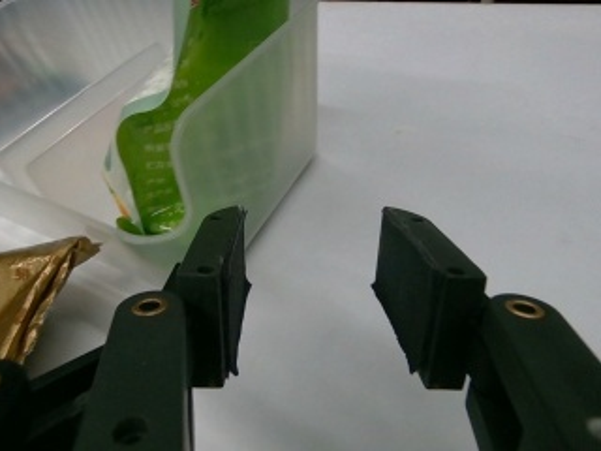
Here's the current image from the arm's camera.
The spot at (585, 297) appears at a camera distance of 6.7 inches.
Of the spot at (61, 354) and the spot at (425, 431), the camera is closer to the spot at (425, 431).
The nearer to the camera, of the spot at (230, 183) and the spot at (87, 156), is the spot at (230, 183).
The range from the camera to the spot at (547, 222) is 7.7 inches.
